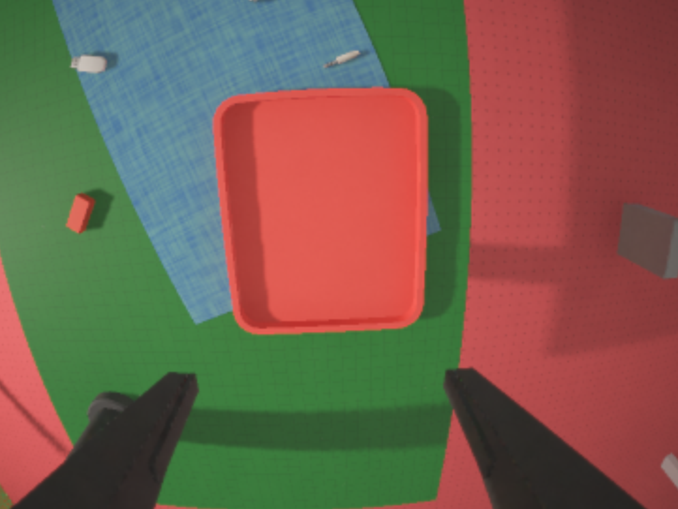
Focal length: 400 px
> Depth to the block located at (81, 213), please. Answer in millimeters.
~362 millimeters
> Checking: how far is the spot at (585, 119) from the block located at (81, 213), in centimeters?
~144.9 centimeters
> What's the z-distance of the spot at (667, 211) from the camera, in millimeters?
~1268 millimeters
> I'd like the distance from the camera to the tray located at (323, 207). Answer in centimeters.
~38.6 centimeters
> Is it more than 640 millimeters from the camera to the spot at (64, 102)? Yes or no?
No
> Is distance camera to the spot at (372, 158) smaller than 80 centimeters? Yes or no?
Yes
